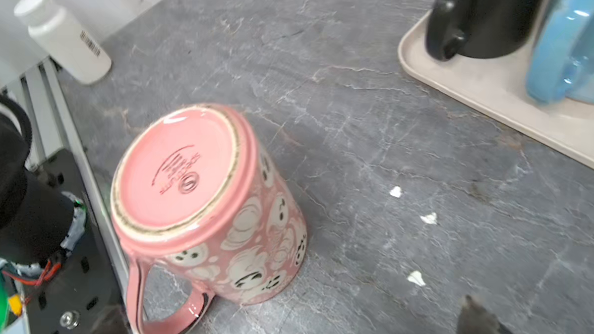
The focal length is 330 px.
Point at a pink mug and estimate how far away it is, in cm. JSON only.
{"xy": [210, 205], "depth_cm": 15.8}
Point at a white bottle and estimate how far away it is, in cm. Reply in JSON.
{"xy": [64, 36], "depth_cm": 40.8}
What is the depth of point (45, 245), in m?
0.283
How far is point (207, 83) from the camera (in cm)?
39.5
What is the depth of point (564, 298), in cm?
19.6
